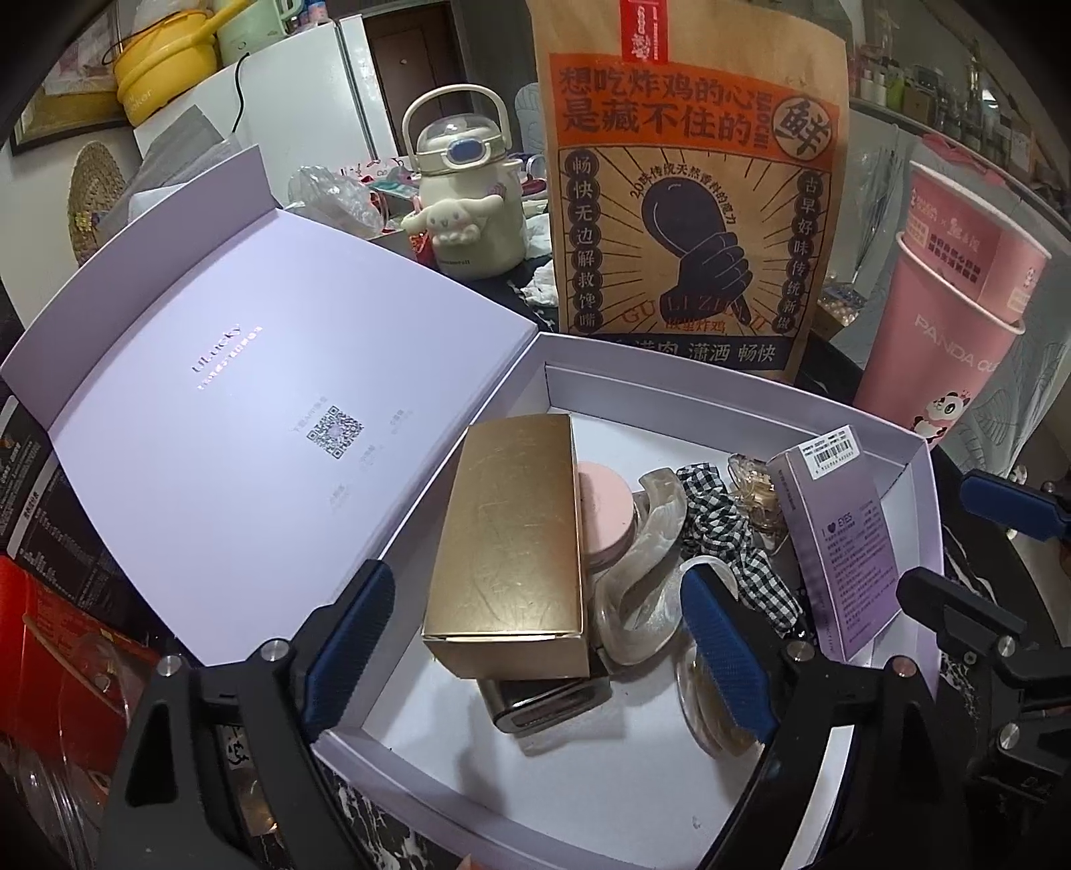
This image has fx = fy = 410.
Suppose a sound pulse were emitted from the camera. Which would it hit sooner, the cream kettle-shaped bottle at (470, 215) or the pink round compact at (608, 512)?
the pink round compact
One statement says the brown paper bag at (697, 122) is right of the image centre; another says it is left. Which should be accepted, the second or the first?
the first
